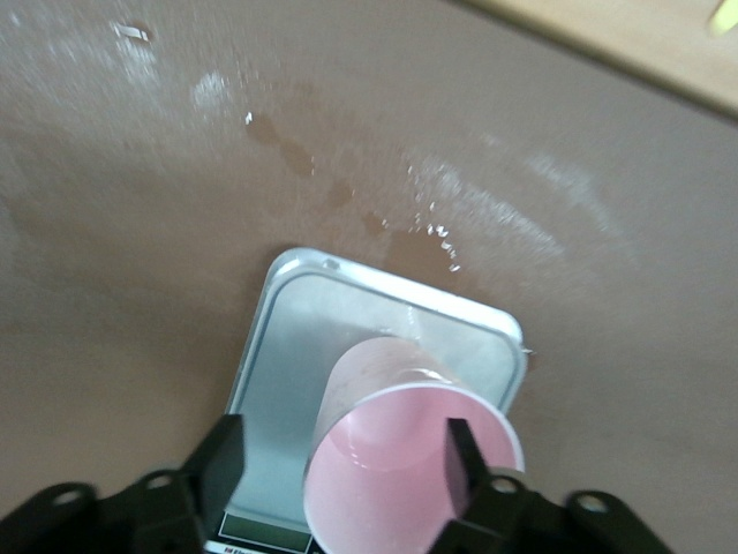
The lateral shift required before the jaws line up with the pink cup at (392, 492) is 0.8 in to the right.
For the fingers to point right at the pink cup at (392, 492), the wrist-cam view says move down.
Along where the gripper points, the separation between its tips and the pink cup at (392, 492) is 1.2 in.
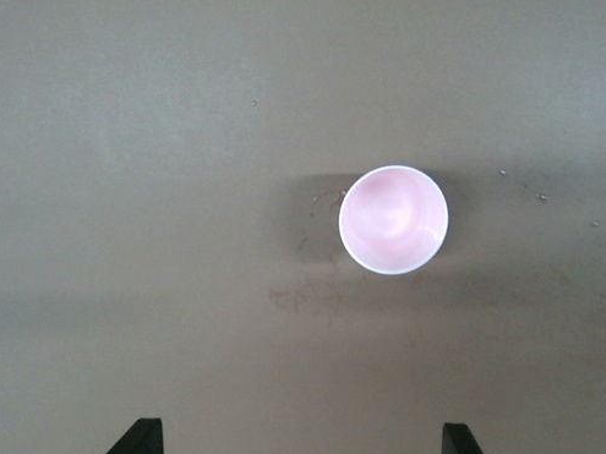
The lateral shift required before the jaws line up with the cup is 2.3 in to the right.
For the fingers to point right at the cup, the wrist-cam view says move up.
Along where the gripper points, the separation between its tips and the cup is 9.0 in.
